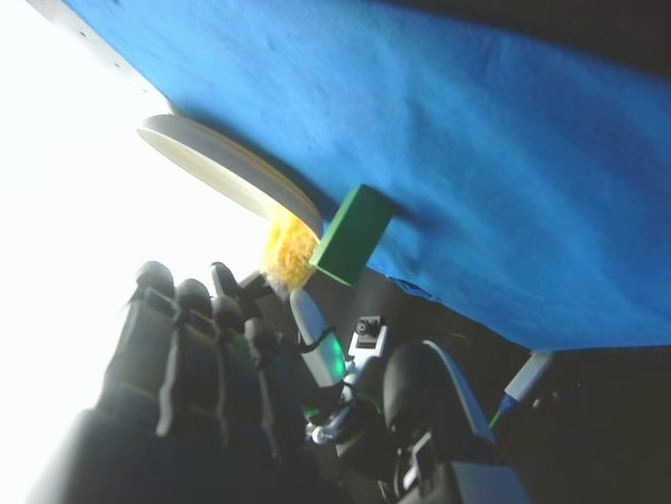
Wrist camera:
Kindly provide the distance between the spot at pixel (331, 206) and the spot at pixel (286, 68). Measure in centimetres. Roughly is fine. Just about 18 cm.
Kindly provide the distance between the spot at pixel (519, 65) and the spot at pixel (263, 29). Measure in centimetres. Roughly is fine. Just about 8 cm.
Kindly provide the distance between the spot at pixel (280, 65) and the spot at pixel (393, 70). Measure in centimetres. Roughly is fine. Just about 5 cm.
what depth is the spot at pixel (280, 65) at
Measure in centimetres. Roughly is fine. Depth: 15 cm.
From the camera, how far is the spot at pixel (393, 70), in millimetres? That's 114 mm.
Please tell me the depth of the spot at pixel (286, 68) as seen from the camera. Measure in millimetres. I'd estimate 148 mm.
